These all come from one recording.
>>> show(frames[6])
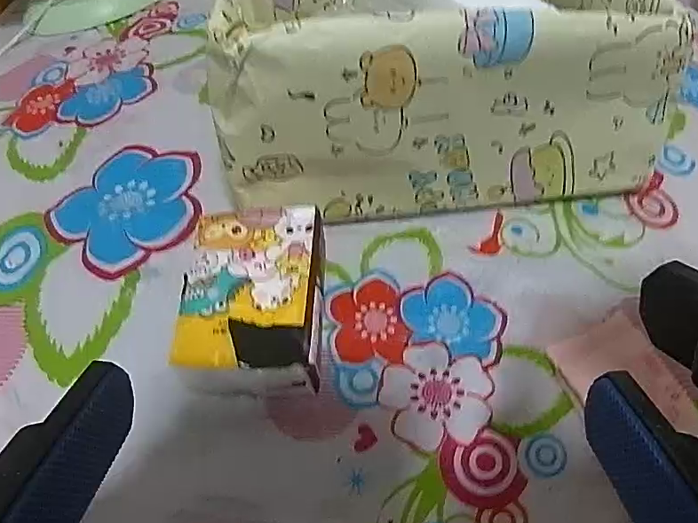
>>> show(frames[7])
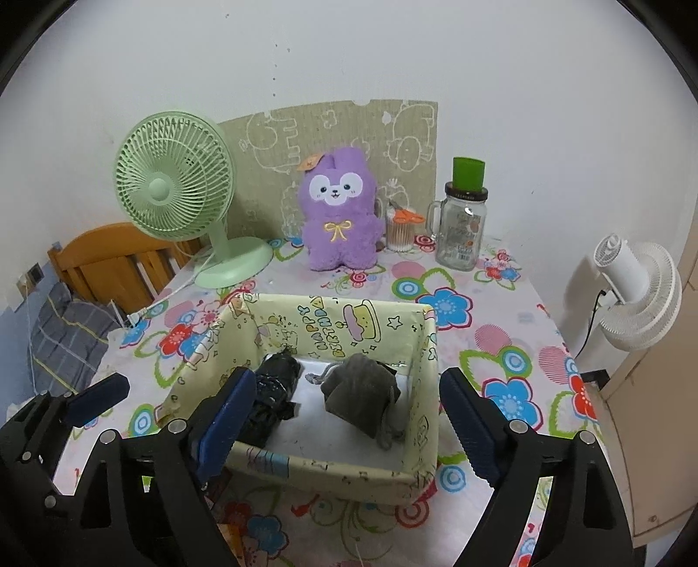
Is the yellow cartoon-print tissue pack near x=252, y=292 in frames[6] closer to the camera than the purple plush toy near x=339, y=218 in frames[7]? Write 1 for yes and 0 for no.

1

